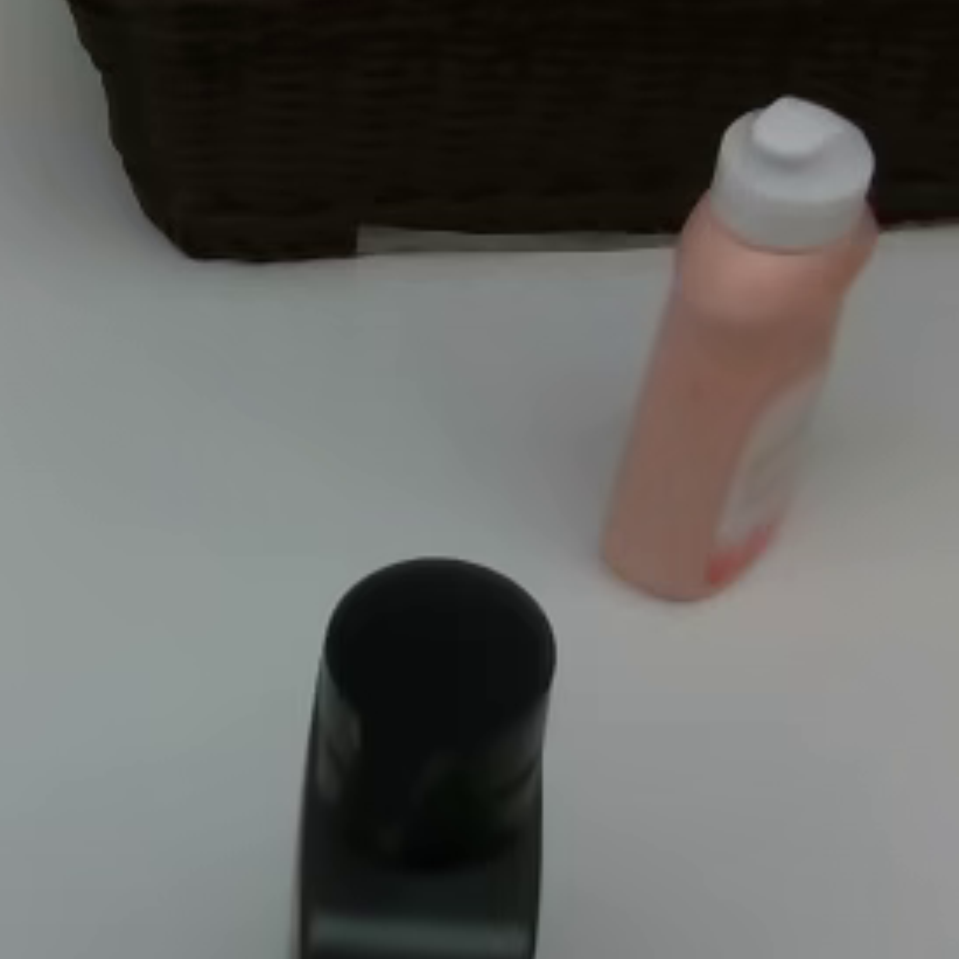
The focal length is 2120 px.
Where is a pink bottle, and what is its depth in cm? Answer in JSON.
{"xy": [743, 358], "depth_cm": 40.2}
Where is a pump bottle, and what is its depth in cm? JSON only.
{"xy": [418, 904], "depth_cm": 29.4}
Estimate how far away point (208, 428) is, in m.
0.504
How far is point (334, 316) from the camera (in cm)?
52.8
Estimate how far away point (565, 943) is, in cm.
41.7
